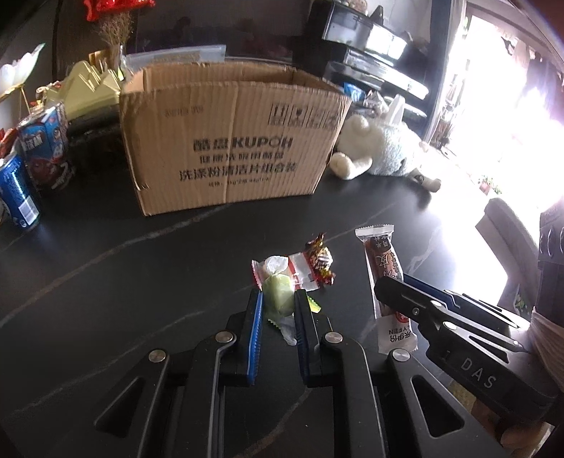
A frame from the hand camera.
### Tell me which of the point at (203, 135) and the point at (355, 78) is more distant from the lens.
The point at (355, 78)

### Tell me which of the point at (406, 264) and the point at (135, 297) is more distant from the lens.
The point at (406, 264)

### Tell me which of the point at (297, 310) and the point at (251, 180) is more distant from the lens.
The point at (251, 180)

### Distance from the point at (135, 297) to the point at (251, 180)?
17.7 centimeters

### What's the distance to the point at (264, 158) from the camera position?
22.9 centimeters

### Give me the direct distance from the point at (297, 310) to the point at (406, 264).
23.3 centimeters

